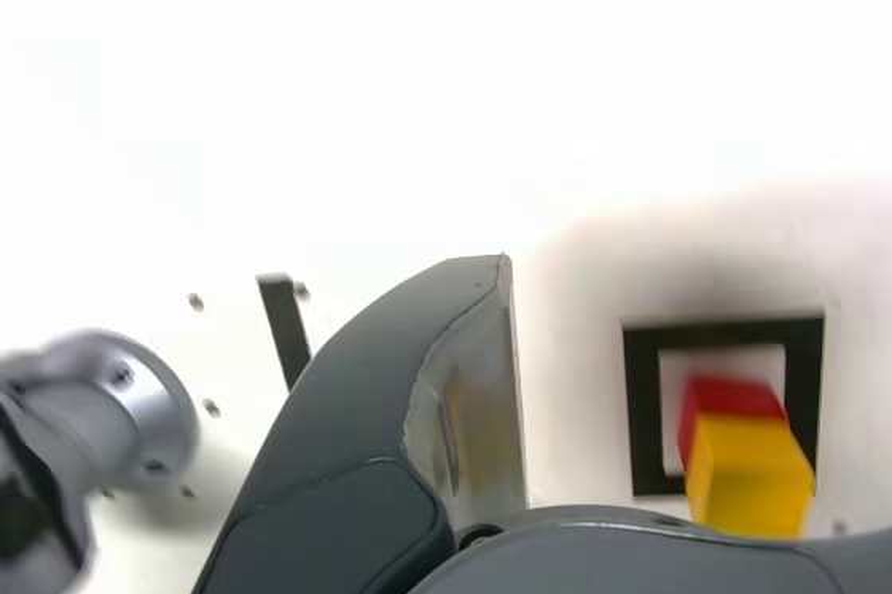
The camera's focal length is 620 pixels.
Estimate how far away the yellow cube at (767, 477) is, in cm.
25.7
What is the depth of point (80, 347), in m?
0.351
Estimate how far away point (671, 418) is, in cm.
32.9
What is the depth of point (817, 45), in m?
0.259
